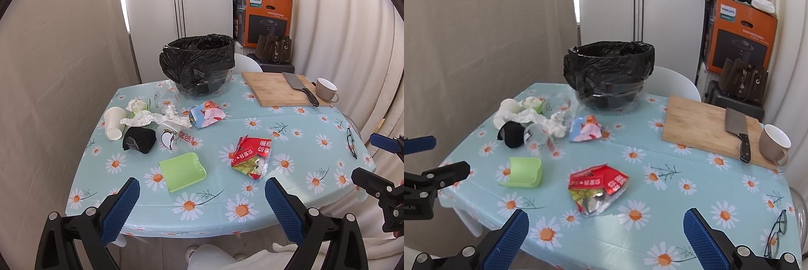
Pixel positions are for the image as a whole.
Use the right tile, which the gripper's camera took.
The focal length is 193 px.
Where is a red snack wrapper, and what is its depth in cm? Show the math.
Location: (596, 188)
Edge pixels: (572, 197), (628, 178)
Apparent size = √((628 − 572)² + (197 − 178)²) = 59 px
Actual size ≈ 10.9 cm
Distance from the camera = focal length × actual size / apparent size = 193 × 10.9 / 59 = 35.7 cm
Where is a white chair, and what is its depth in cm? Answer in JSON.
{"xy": [670, 82], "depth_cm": 68.6}
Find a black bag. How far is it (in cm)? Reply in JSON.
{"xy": [610, 73], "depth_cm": 44.5}
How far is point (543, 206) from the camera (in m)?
0.347
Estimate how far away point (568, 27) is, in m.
1.218
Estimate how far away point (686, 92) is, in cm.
64.8
